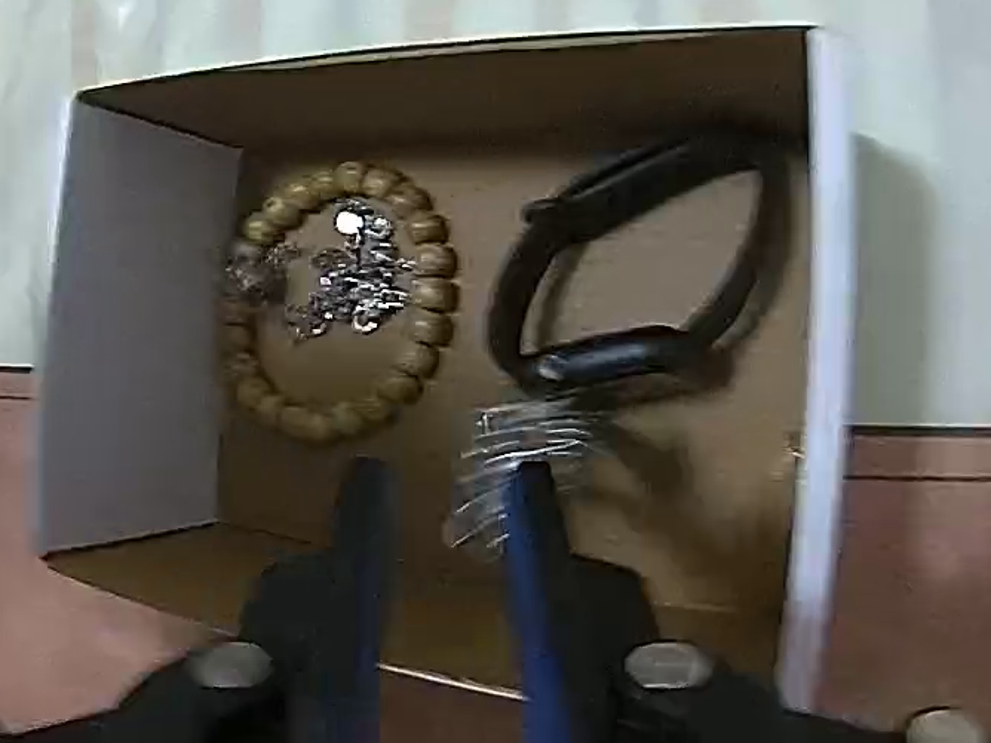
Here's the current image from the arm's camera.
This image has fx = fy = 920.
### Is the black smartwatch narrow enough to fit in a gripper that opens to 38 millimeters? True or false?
false

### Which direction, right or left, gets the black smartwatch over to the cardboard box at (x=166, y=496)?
left

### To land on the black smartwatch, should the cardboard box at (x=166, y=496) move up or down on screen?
up

